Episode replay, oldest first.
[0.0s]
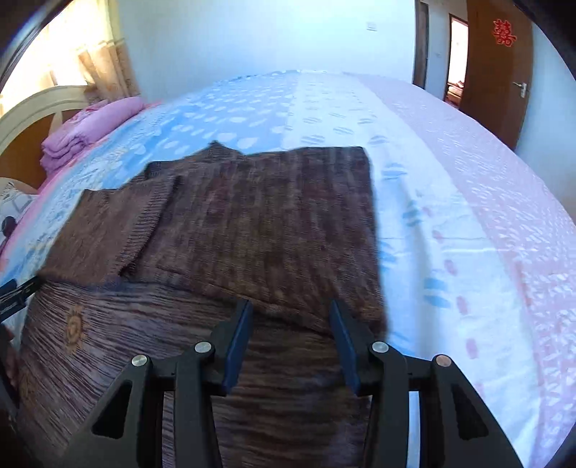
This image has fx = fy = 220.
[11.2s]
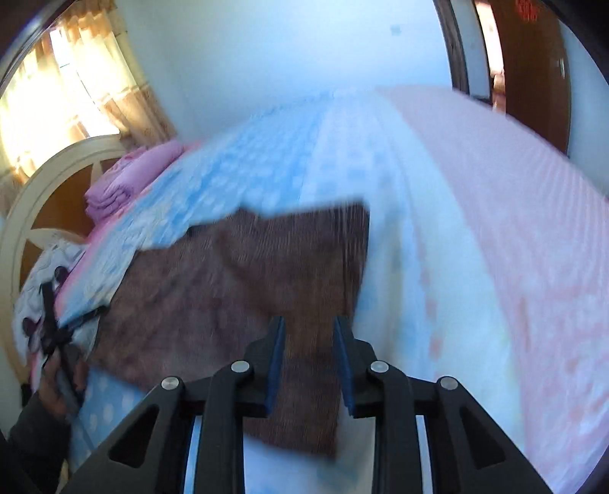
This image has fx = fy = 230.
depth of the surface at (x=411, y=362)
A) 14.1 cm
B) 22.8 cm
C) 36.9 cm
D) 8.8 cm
A) 14.1 cm
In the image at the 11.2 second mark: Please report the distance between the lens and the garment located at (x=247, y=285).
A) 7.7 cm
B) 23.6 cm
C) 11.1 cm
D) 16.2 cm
B) 23.6 cm
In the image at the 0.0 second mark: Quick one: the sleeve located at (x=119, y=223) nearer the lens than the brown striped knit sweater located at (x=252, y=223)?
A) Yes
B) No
B) No
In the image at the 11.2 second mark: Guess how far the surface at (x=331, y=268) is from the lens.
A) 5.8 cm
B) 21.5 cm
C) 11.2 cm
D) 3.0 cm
B) 21.5 cm
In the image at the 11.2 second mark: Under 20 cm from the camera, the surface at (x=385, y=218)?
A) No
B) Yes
A) No
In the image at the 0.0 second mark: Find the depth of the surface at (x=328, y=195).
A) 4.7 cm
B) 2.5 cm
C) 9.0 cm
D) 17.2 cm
D) 17.2 cm
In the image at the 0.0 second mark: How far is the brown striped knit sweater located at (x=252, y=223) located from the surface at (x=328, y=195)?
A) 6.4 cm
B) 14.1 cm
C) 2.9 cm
A) 6.4 cm
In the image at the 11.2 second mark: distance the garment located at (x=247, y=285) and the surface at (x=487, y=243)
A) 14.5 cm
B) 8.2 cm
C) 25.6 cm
C) 25.6 cm
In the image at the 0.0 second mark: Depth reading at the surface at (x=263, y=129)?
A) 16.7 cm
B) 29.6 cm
B) 29.6 cm
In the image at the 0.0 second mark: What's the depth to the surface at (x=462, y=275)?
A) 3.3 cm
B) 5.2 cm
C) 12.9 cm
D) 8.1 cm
C) 12.9 cm
